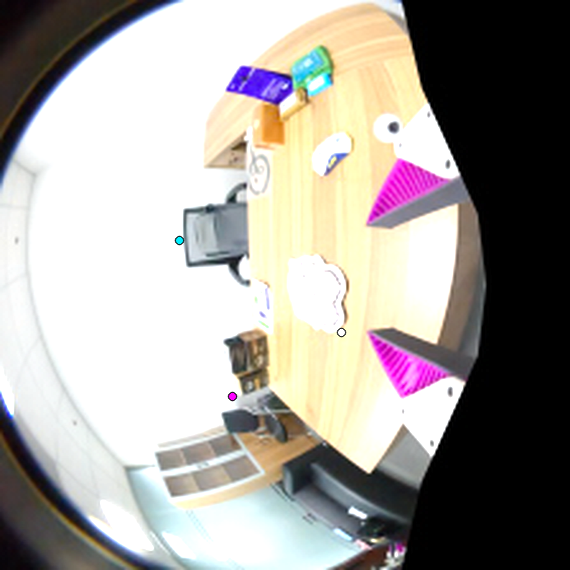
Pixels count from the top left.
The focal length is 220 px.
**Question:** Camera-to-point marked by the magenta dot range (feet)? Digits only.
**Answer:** 7.6

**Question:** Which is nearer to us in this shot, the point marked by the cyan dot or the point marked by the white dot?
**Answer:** point marked by the white dot

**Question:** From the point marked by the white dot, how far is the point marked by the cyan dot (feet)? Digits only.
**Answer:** 5.2

